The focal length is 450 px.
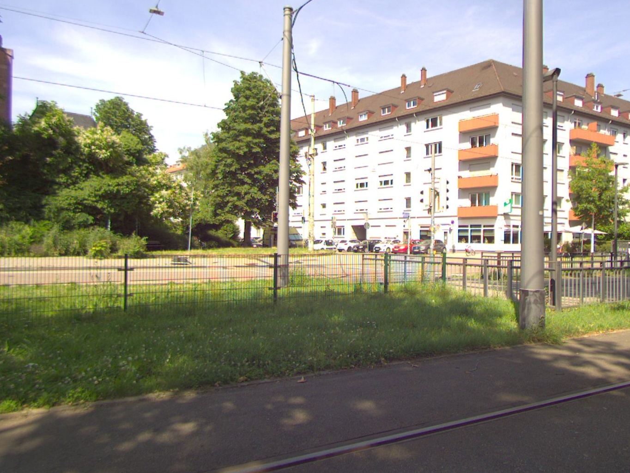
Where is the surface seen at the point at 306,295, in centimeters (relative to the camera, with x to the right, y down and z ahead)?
(-18, 123, 995)

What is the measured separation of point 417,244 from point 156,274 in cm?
3094

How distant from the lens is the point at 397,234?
5310 centimetres

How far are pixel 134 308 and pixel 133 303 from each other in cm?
41

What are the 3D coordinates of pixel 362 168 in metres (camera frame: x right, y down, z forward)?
(6.19, -8.47, 58.59)

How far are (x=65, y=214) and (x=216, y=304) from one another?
86.9ft

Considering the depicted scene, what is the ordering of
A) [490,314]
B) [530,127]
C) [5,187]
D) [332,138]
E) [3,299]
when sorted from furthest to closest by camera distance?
[332,138] > [5,187] > [3,299] > [490,314] > [530,127]

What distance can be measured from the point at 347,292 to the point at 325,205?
177ft

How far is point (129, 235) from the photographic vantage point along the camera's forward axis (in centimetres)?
3242

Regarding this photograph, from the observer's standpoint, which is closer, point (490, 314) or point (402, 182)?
point (490, 314)

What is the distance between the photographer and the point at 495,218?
146ft

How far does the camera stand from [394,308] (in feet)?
26.4

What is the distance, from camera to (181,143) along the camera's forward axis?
5735 cm

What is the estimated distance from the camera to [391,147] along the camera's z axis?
54675 mm

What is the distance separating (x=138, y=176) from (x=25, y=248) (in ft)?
26.7

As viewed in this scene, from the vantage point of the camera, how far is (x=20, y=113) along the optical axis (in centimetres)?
3031

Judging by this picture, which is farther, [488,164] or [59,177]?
[488,164]

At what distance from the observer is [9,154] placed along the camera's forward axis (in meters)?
33.7

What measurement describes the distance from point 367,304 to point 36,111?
32.2m

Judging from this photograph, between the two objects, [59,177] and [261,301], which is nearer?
[261,301]

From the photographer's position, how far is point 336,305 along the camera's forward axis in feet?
27.9

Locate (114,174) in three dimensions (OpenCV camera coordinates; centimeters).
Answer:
(-1290, -383, 2999)

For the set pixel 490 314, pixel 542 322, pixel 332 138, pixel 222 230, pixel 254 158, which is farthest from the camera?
pixel 332 138
